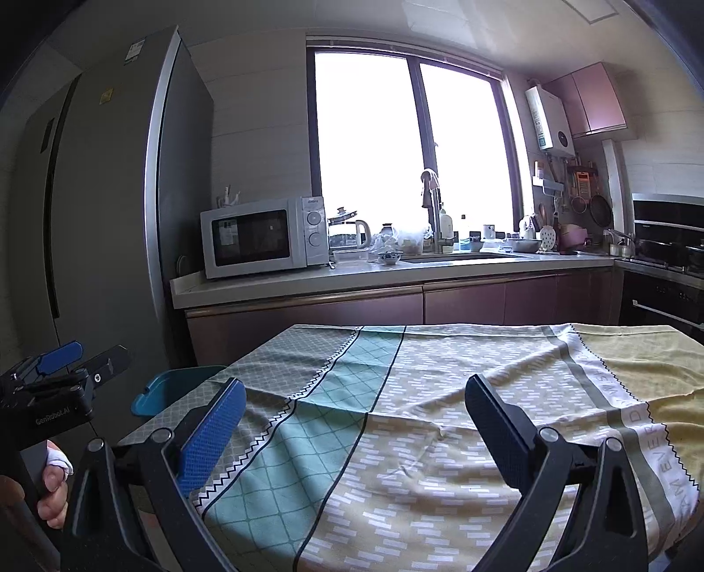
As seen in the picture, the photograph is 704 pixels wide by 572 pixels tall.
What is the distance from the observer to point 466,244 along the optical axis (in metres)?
1.345

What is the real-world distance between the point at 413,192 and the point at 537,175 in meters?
0.920

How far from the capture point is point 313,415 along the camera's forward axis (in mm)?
273

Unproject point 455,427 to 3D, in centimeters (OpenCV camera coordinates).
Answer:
(9.7, 11.9, 23.0)

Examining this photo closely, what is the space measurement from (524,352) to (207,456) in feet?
1.432

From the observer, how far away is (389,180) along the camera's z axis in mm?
1375

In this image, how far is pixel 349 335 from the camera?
504 mm

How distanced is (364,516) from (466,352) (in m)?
0.310

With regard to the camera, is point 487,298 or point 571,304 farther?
point 571,304

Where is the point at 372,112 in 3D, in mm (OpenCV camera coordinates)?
(101, -1103, 1268)

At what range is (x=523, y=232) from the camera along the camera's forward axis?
151.7 centimetres

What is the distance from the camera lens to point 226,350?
0.724m

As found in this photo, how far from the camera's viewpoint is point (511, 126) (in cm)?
139.7

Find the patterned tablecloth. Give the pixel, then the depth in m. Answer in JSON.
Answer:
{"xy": [440, 396], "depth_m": 0.281}

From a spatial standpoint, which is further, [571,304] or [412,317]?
[571,304]

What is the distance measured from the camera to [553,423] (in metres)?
0.197

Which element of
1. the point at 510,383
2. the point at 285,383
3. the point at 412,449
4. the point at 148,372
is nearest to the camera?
the point at 412,449

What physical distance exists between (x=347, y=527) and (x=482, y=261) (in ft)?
3.004
